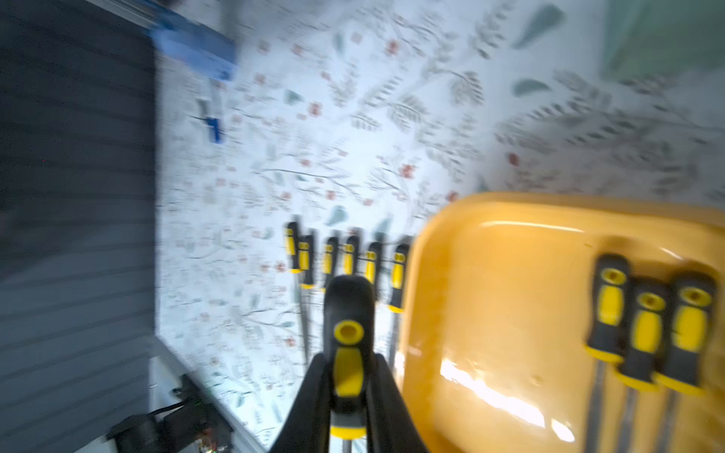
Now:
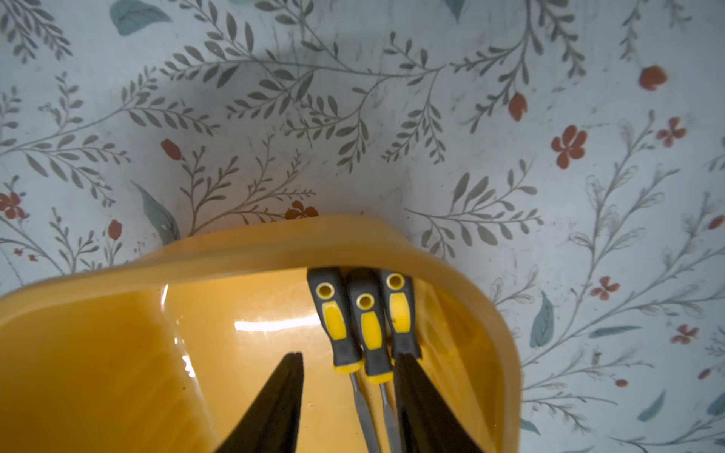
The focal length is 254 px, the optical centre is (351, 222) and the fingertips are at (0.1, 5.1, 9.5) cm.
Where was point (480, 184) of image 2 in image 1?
out of view
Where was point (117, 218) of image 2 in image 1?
[457, 190]
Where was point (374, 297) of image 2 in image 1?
[666, 302]
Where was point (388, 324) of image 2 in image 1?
[666, 337]
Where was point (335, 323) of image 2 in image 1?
[610, 308]
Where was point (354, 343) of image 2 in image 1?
[619, 334]
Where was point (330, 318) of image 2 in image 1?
[607, 301]
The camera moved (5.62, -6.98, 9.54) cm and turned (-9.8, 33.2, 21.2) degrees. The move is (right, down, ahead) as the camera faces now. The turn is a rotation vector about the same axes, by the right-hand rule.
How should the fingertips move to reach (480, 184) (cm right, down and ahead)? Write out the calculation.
In image 1: out of view, so can't triangulate
Estimated depth ≈ 12.3 cm
Right of the camera = (x − centre x) × depth / focal length = (480 − 351) × 12.3 / 254 = 6.2 cm
Down from the camera = (y − centre y) × depth / focal length = (184 − 222) × 12.3 / 254 = -1.8 cm
From the fingertips = (right, down, depth) − fingertips = (6.2, -1.8, 12.3) − (0.1, 5.1, 9.5) = (6.1, -6.9, 2.8) cm
Is that point where the fingertips would close? no
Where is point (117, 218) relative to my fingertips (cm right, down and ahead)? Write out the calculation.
In image 1: (457, 190)
Lens distortion: small
Corrected for the turn = (457, 190) rotated by (9.8, -33.2, -21.2) degrees = (281, 138)
Parallax in x = 281 − 117 = 164 px
Pixels from centre = 281 − 351 = -70 px
Depth = (focal length × move right − pixels from centre × move ahead) / parallax = (254 × 5.62 − (-70) × 9.54) / 164 = (1427.48 − (-667.8)) / 164 = 2095.28 / 164 = 12.8 cm
Right of the camera = (x − centre x) × depth / focal length = (117 − 351) × 12.8 / 254 = -11.8 cm
Down from the camera = (y − centre y) × depth / focal length = (218 − 222) × 12.8 / 254 = -0.2 cm
From the fingertips = (right, down, depth) − fingertips = (-11.8, -0.2, 12.8) − (0.1, 5.1, 9.5) = (-11.9, -5.3, 3.3) cm
Is that point where the fingertips would close? no
